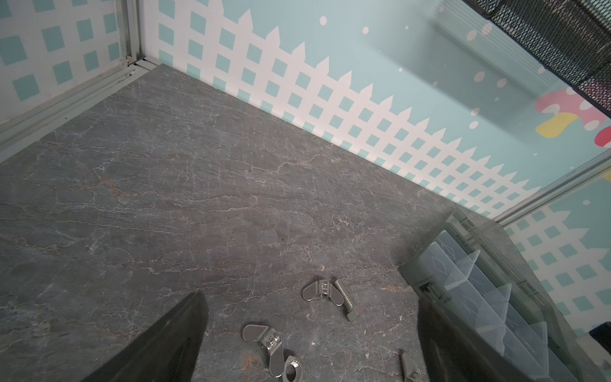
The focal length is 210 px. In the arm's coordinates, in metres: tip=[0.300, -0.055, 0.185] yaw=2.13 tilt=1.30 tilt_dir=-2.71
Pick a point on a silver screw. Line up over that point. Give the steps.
Silver screw: pixel (347, 302)
Where the gripper would land: (226, 372)
Error right in the image ≈ 0.141 m
Error up in the image ≈ 0.075 m
Image right, in the arm's axes = (cos(yaw), sin(yaw)) = (cos(2.13), sin(2.13)) = (-0.531, 0.848)
Image up, in the arm's axes = (-sin(yaw), cos(yaw)) = (-0.848, -0.531)
Move = error right × image right + error up × image up = 0.141 × (-0.531, 0.848) + 0.075 × (-0.848, -0.531) = (-0.138, 0.080) m
Goal = tip + move = (0.300, -0.055) + (-0.138, 0.080) = (0.162, 0.025) m
Distance to move = √((-0.138)² + 0.080²) = 0.160 m
Lined up already (within 0.02 m)? 0.160 ≥ 0.02, so no
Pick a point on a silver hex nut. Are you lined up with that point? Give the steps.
Silver hex nut: pixel (291, 367)
Where the gripper would land: (226, 372)
Error right in the image ≈ 0.067 m
Error up in the image ≈ 0.007 m
Image right, in the arm's axes = (cos(yaw), sin(yaw)) = (cos(2.13), sin(2.13)) = (-0.531, 0.848)
Image up, in the arm's axes = (-sin(yaw), cos(yaw)) = (-0.848, -0.531)
Move = error right × image right + error up × image up = 0.067 × (-0.531, 0.848) + 0.007 × (-0.848, -0.531) = (-0.042, 0.053) m
Goal = tip + move = (0.300, -0.055) + (-0.042, 0.053) = (0.258, -0.002) m
Distance to move = √((-0.042)² + 0.053²) = 0.068 m
Lined up (within 0.02 m)? 0.068 ≥ 0.02, so no
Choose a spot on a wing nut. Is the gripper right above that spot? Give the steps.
Wing nut: pixel (319, 290)
Where the gripper would land: (226, 372)
Error right in the image ≈ 0.101 m
Error up in the image ≈ 0.086 m
Image right, in the arm's axes = (cos(yaw), sin(yaw)) = (cos(2.13), sin(2.13)) = (-0.531, 0.848)
Image up, in the arm's axes = (-sin(yaw), cos(yaw)) = (-0.848, -0.531)
Move = error right × image right + error up × image up = 0.101 × (-0.531, 0.848) + 0.086 × (-0.848, -0.531) = (-0.127, 0.040) m
Goal = tip + move = (0.300, -0.055) + (-0.127, 0.040) = (0.173, -0.015) m
Distance to move = √((-0.127)² + 0.040²) = 0.133 m
Lined up (within 0.02 m)? 0.133 ≥ 0.02, so no
